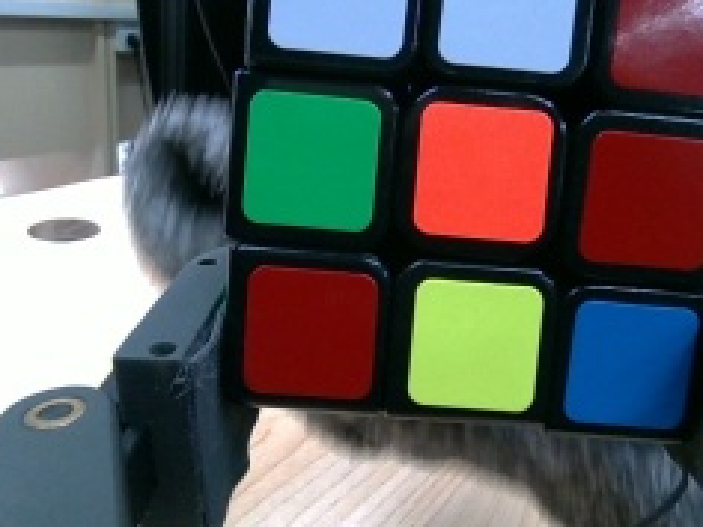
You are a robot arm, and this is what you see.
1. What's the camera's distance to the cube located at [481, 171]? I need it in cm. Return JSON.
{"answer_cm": 7.8}
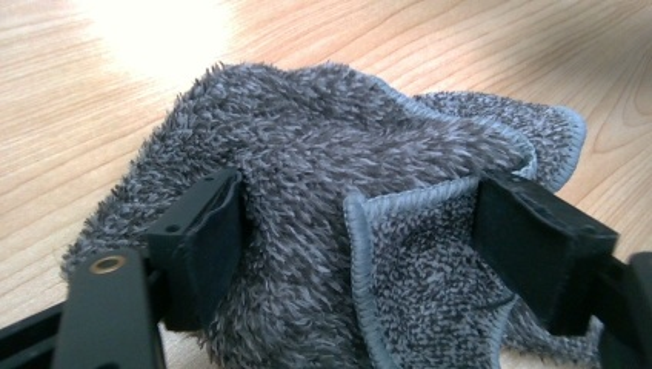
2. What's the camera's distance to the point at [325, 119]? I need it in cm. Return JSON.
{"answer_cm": 11.6}
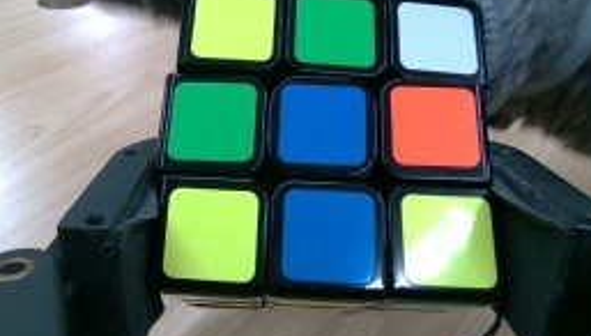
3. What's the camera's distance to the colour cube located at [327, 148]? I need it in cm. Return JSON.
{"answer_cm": 8.7}
